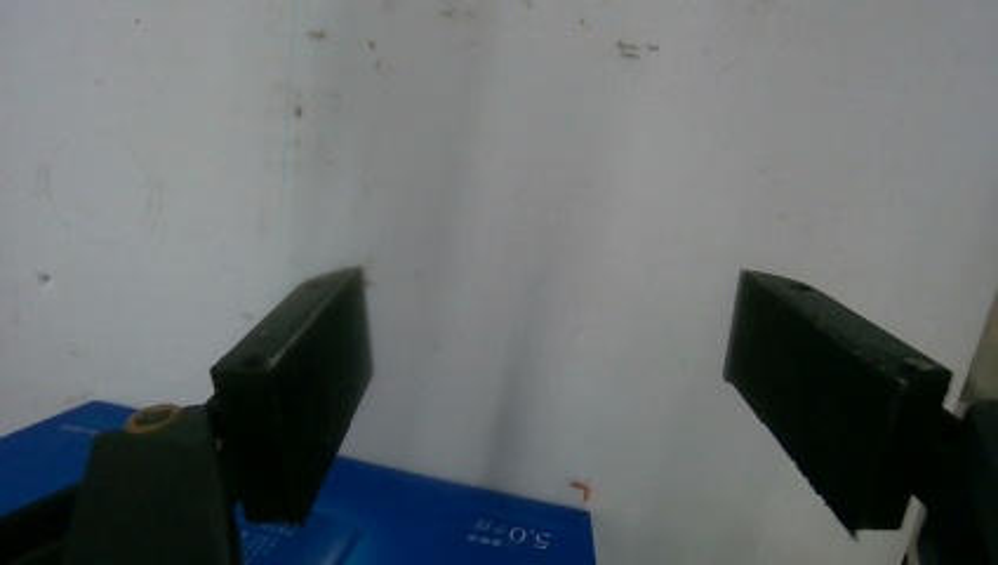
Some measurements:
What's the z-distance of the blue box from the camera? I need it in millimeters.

204 millimeters

